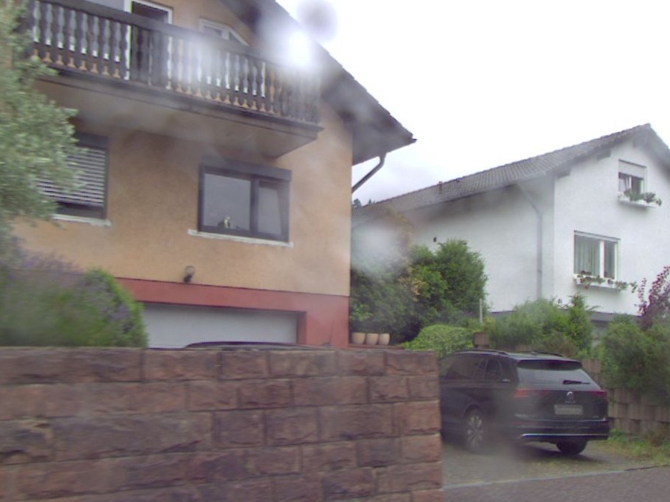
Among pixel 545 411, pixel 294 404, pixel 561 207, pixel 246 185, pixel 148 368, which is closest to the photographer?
pixel 148 368

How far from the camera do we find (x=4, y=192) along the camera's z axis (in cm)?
613

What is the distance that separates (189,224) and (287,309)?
2.76 m

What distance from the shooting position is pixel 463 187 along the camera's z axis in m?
23.0

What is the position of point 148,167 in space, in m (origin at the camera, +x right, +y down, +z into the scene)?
(-3.36, -1.41, 13.24)

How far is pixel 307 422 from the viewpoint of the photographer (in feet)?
18.2

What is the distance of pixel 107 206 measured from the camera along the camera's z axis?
12756 mm

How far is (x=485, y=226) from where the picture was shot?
23.4m

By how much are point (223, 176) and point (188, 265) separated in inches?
162

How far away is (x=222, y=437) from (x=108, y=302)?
5.99 ft

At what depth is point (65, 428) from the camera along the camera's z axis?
4605 millimetres

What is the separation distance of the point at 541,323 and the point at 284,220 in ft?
19.8

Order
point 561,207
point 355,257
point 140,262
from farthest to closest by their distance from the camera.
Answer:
point 561,207, point 355,257, point 140,262

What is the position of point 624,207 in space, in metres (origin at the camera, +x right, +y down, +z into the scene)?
(9.00, -1.25, 23.44)

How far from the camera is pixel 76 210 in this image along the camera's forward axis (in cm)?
1242

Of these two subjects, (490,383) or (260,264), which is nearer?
(490,383)

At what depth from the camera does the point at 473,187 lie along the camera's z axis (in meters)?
24.1

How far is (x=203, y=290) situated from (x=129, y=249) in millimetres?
1538

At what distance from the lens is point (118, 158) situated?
13.0 metres

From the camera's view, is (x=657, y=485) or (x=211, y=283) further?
(x=211, y=283)

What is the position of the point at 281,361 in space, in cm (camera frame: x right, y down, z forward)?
(-42, 82, 563)

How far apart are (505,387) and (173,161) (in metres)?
7.22

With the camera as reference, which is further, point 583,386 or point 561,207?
point 561,207
